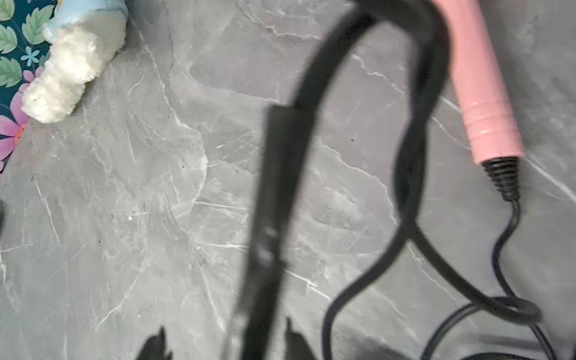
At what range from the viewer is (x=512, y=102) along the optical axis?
37.4cm

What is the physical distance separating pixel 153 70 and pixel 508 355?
18.38 inches

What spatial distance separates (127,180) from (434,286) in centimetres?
35.3

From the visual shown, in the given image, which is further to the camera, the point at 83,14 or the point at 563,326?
the point at 83,14

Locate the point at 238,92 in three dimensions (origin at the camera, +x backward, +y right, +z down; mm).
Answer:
(-478, -60, -98)

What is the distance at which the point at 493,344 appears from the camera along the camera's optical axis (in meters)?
0.34

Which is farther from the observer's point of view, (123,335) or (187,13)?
(187,13)

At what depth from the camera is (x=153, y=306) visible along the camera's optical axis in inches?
17.41

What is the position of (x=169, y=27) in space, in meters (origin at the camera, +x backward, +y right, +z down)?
(-0.553, -0.171, -0.206)

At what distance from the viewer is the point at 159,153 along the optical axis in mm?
496

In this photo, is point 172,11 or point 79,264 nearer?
point 79,264

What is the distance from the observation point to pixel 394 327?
0.36 m

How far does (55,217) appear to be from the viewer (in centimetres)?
53.3

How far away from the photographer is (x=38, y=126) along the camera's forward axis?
60.4 cm

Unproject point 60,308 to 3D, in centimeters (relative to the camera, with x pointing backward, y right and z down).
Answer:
(-48.7, -28.2, 14.8)

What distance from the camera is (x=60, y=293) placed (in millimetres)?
493

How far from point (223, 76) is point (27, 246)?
1.174ft

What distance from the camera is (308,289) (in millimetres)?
392

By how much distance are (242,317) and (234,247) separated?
334mm

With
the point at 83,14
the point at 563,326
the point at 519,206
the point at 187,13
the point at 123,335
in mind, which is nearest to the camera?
the point at 563,326

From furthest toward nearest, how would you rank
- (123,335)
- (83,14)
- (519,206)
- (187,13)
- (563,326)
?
(187,13) > (83,14) > (123,335) > (519,206) > (563,326)

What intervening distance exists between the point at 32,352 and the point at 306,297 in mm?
356

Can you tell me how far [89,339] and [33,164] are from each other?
0.933 feet
